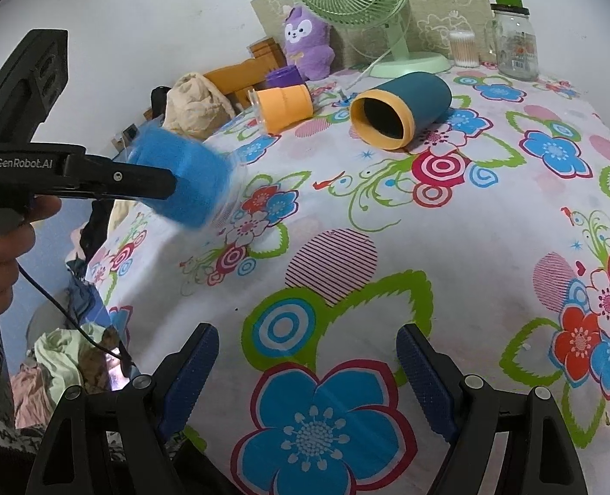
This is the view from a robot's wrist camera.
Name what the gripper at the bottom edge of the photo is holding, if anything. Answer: Nothing; its jaws are empty.
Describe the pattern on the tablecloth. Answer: It has a colourful print of flowers, leaves and circles on a white background.
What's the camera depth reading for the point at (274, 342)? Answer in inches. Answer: 5.7 inches.
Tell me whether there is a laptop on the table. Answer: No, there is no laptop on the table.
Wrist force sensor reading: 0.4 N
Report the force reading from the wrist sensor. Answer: 0.4 N
